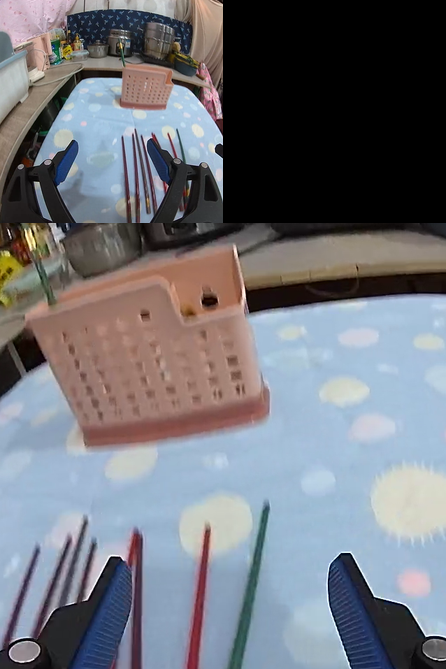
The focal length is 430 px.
Point <8, 494> lies at roughly 391 millimetres from the camera.
The additional distance from the camera to point <359, 327>, beyond point <179, 525>, is 175 millimetres.
Weighing point <33, 387> against point <224, 509> for camera distance, the nearer is point <224, 509>.
Of point <185, 270> and point <276, 588>, the more distant from the viewpoint is point <185, 270>.
Going straight from point <185, 270> to point <276, 588> covers 269 millimetres.
